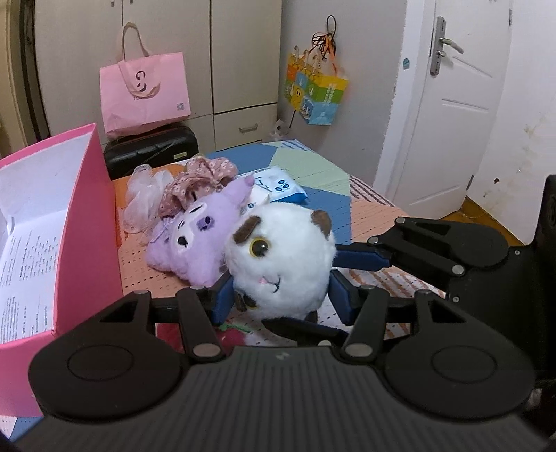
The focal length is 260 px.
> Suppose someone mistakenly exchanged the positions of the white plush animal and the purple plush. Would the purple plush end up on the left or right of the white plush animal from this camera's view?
right
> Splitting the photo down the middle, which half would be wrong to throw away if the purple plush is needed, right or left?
left
